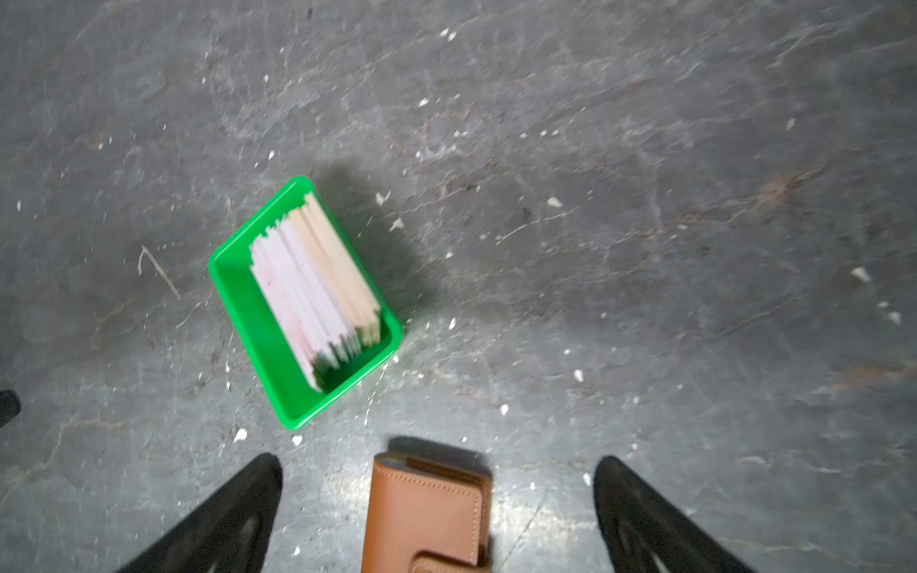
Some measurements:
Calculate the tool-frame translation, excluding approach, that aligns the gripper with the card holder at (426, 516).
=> Shift 0.6cm to the left and 11.8cm down.
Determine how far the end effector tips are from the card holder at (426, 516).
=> It's 13.1cm.
